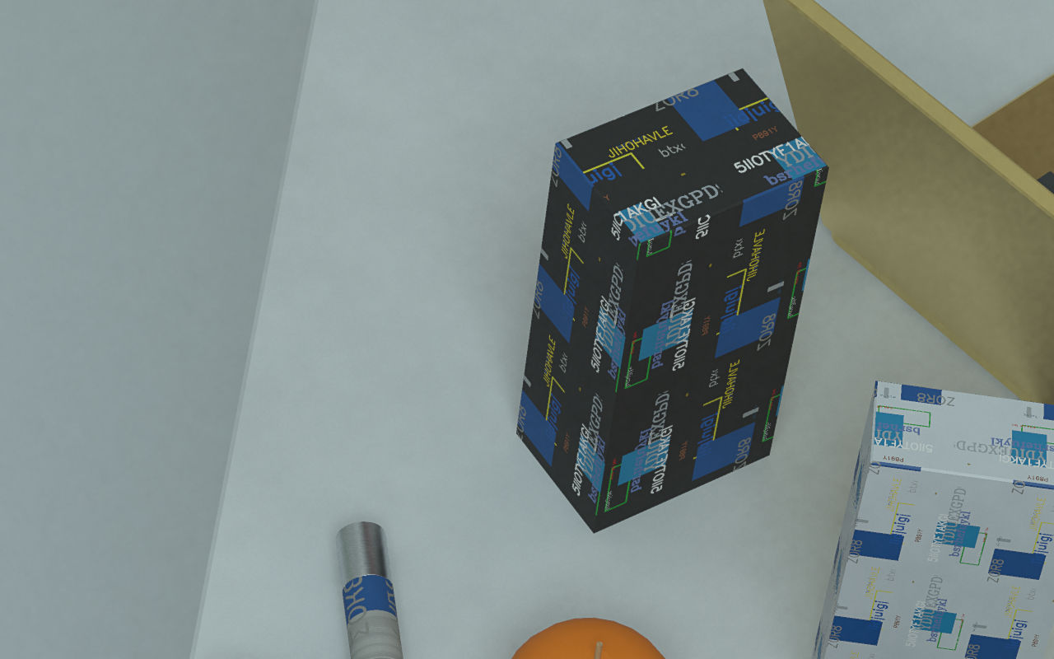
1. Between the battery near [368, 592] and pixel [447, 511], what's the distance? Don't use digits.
Seven centimetres
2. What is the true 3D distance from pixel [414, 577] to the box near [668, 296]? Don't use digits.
Seventeen centimetres
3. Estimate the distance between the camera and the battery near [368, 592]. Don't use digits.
One hundred seventy-four centimetres
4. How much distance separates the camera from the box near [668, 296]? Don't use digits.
One hundred sixty-nine centimetres
